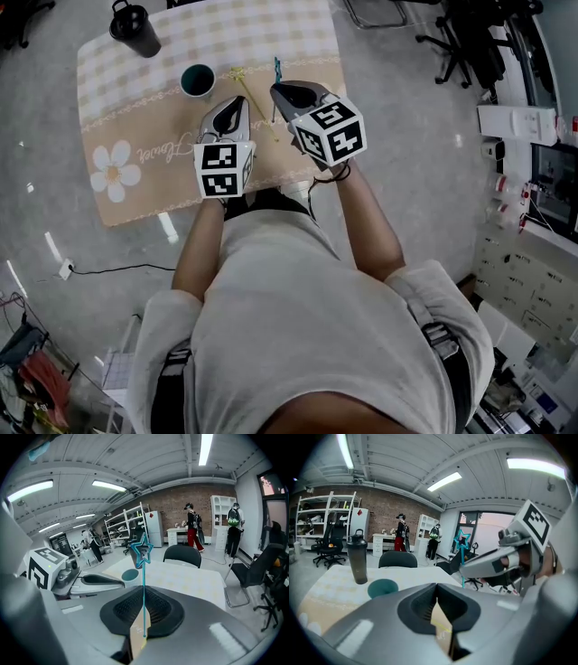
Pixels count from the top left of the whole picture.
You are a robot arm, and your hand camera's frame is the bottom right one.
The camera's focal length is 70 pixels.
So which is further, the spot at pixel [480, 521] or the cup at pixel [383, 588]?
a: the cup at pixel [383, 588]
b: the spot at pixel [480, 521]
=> b
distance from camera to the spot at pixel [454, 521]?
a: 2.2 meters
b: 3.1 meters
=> b
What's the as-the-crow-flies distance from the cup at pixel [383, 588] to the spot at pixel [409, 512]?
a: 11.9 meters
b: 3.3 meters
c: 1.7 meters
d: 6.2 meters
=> b
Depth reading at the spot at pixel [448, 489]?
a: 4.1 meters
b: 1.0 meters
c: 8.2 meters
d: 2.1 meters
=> d
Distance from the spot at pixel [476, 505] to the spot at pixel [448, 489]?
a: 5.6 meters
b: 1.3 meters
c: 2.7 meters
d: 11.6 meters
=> b
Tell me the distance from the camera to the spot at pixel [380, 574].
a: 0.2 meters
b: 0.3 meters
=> b
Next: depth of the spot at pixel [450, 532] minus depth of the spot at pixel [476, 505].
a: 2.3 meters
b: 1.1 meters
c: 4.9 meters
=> b
